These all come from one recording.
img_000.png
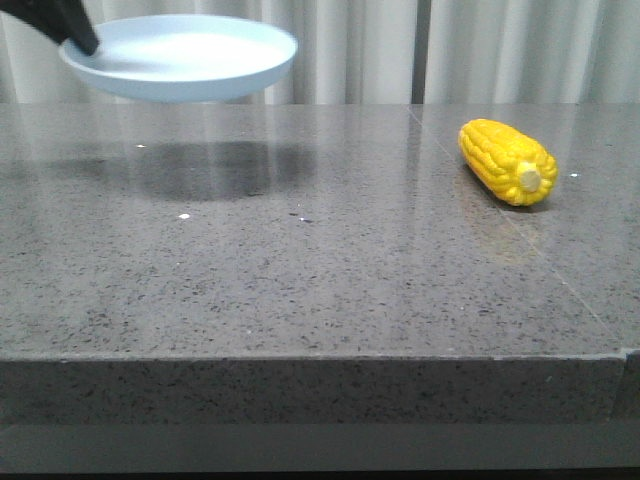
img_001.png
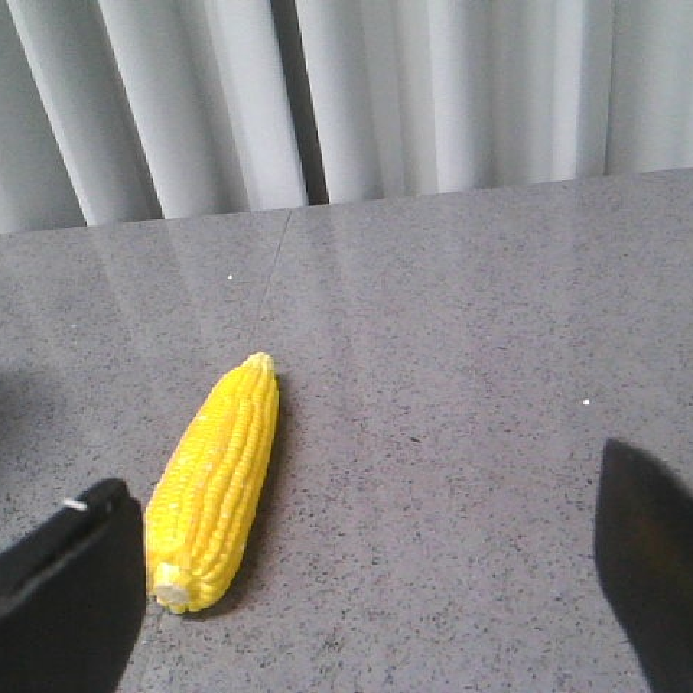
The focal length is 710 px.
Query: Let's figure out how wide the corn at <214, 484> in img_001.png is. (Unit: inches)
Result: 2.0 inches
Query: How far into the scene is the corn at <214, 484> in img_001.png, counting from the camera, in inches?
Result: 13.7 inches
